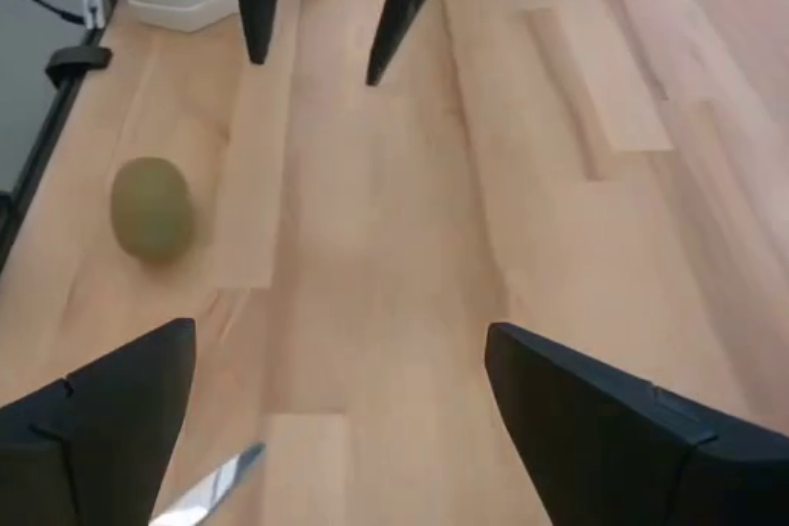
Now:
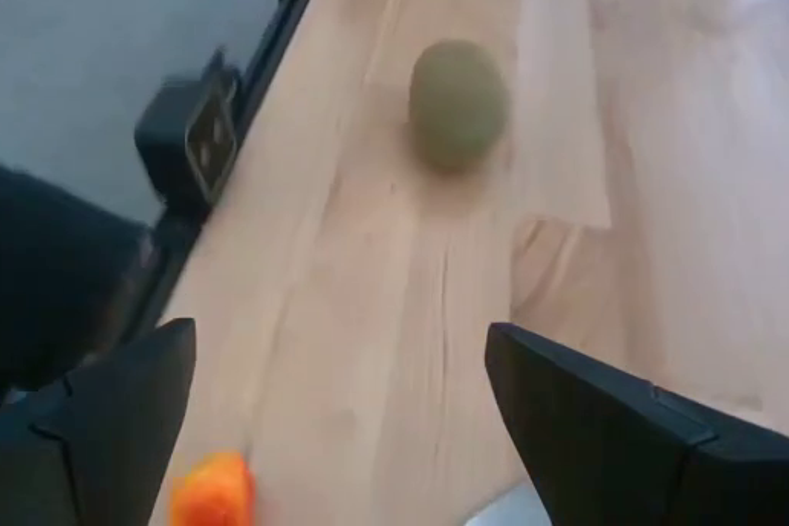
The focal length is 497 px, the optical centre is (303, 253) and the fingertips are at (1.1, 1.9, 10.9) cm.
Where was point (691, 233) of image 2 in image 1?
[326, 281]
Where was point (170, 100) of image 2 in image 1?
out of view
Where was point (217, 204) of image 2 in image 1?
out of view
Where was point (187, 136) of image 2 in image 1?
out of view
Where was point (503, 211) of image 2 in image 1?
[194, 290]
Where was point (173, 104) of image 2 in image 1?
out of view
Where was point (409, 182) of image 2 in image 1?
[126, 278]
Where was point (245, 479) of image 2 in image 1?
out of view
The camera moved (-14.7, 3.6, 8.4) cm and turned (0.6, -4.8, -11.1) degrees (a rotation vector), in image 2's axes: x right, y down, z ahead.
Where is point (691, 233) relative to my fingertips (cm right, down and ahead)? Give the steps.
In image 1: (326, 281)
Lens distortion: small
With the camera's turn undone = (326, 281) rotated by (-0.6, 4.8, 11.1) degrees = (361, 294)
Parallax in x = 361 − 691 = -330 px
Pixels from centre = 361 − 303 = 58 px
Depth = (focal length × move right − pixels from centre × move ahead) / parallax = (497 × (-14.7) − 58 × 8.4) / (-330) = (-7305.9 − 487.2) / (-330) = -7793.1 / (-330) = 23.6 cm
Right of the camera ≈ 18.7 cm
Down from the camera ≈ -1.0 cm
From the fingertips = (right, down, depth) − fingertips = (18.7, -1.0, 23.6) − (1.1, 1.9, 10.9) = (17.6, -2.9, 12.7) cm
If I closed now, would that point be between the fingertips? no
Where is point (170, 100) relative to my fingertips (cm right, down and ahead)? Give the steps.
In image 1: out of view, so can't triangulate
Depth ≈ 22.7 cm
Right of the camera = (x − centre x) × depth / focal length = (170 − 303) × 22.7 / 497 = -6.1 cm
Down from the camera = (y − centre y) × depth / focal length = (100 − 253) × 22.7 / 497 = -7.0 cm
From the fingertips = (right, down, depth) − fingertips = (-6.1, -7.0, 22.7) − (1.1, 1.9, 10.9) = (-7.2, -8.9, 11.8) cm
If I closed now, would that point be between the fingertips? no
